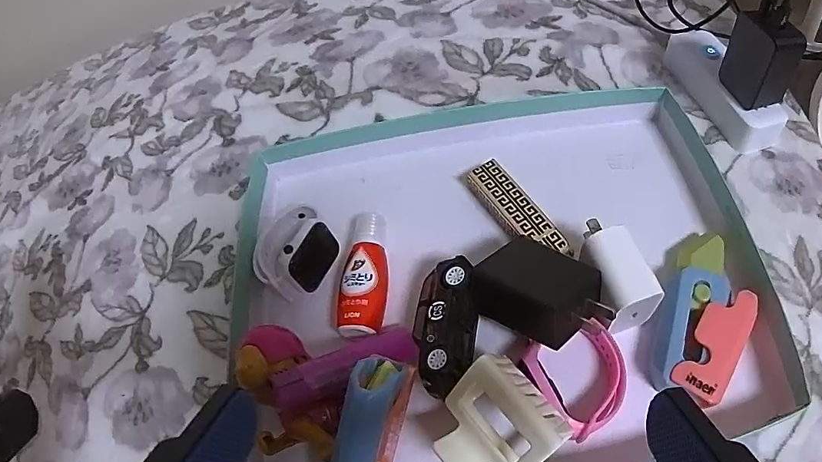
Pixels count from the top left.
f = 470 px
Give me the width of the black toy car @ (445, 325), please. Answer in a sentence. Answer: I'd say 3.1 cm.
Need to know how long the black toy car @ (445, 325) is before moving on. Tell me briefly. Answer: around 7.0 cm
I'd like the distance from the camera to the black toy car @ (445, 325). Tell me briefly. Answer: Somewhere near 22.4 cm.
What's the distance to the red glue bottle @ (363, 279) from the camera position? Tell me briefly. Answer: Somewhere near 25.4 cm.
